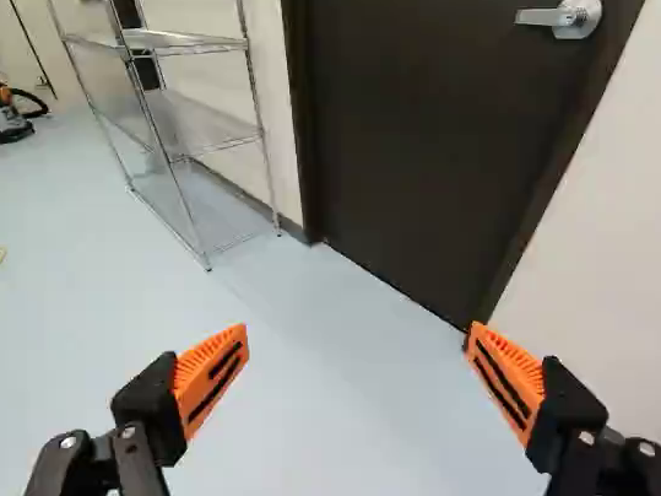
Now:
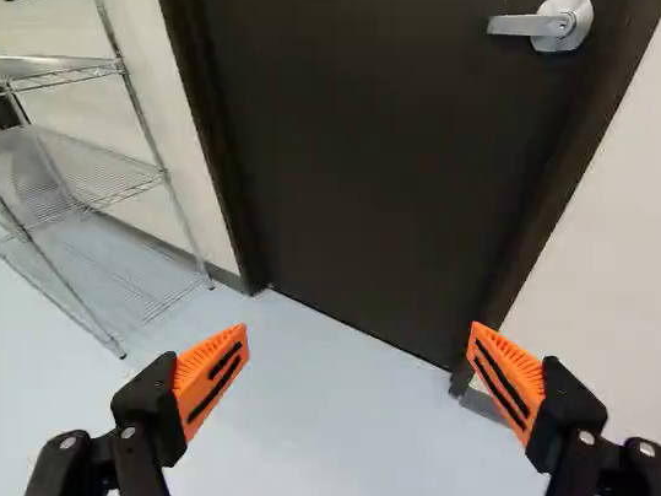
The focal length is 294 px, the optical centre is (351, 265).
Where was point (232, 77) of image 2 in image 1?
[322, 57]
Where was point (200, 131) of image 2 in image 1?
[292, 98]
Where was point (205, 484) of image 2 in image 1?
[251, 362]
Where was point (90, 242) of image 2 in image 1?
[195, 187]
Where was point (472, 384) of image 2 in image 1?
hidden
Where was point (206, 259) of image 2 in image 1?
[279, 210]
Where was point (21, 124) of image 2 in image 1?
[159, 86]
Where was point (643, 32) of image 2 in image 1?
[636, 23]
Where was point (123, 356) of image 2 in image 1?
[209, 269]
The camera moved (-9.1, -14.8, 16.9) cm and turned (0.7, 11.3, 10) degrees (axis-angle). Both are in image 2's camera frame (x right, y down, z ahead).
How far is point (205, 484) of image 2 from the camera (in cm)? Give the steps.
Same point in image 1: (251, 362)
Lens distortion: small
With the camera's turn undone = (251, 362) rotated by (-0.7, -11.3, -10) degrees = (202, 397)
Shift in y = 397 - 484 = -87 px
Pixels from centre = 397 - 265 = 132 px
Depth = (focal length * move down - pixels from centre * move ahead) / shift = (294 * (-14.8) - 132 * 16.9) / (-87) = (-4351.2 - 2230.8) / (-87) = -6582 / (-87) = 75.7 cm
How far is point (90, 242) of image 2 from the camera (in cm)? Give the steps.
Same point in image 1: (195, 187)
Lens distortion: small
With the camera's turn undone = (195, 187) rotated by (-0.7, -11.3, -10) degrees = (98, 218)
Shift in y = 218 - 242 = -24 px
Pixels from centre = 218 - 265 = -47 px
Depth = (focal length * move down - pixels from centre * move ahead) / shift = (294 * (-14.8) - (-47) * 16.9) / (-24) = (-4351.2 - (-794.3)) / (-24) = -3556.9 / (-24) = 148.2 cm
